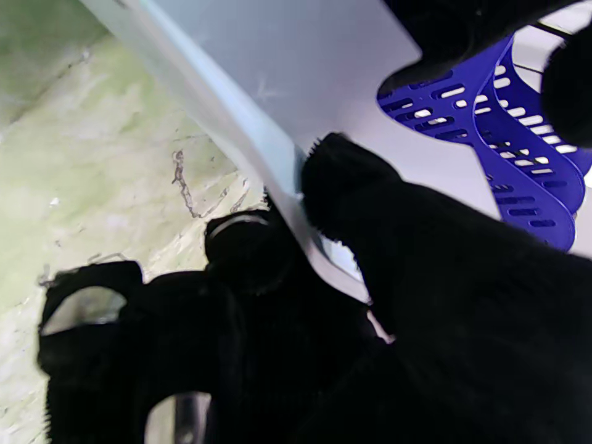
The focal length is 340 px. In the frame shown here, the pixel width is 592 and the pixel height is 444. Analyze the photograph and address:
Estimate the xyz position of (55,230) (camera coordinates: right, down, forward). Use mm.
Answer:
(-107, 4, 143)

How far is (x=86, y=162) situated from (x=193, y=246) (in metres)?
0.14

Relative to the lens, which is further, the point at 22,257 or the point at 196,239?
the point at 196,239

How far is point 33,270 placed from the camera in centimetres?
14.4

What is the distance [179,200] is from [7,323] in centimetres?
10.8

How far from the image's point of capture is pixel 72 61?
11.2 cm

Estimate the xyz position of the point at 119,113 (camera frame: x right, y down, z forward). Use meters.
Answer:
(-0.076, -0.047, 0.140)

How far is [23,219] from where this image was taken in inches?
4.98

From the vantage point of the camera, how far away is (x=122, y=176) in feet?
0.53

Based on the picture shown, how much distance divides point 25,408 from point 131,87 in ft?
0.65

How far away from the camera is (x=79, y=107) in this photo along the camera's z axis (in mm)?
123

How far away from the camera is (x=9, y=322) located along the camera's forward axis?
147 millimetres

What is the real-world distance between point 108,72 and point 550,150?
493mm

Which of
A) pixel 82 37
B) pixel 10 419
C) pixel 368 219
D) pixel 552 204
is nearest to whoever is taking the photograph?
pixel 368 219

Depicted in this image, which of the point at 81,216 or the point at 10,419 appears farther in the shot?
the point at 10,419

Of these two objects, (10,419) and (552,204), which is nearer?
(10,419)

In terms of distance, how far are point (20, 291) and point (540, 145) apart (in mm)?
531

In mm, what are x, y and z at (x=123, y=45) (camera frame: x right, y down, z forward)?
(-67, -68, 125)

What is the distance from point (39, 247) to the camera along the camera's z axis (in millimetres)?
140

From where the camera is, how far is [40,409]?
204 mm

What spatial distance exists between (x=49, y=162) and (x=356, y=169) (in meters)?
0.12

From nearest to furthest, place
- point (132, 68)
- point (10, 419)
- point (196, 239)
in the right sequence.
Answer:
point (132, 68) → point (10, 419) → point (196, 239)

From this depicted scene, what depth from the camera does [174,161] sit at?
0.620 ft
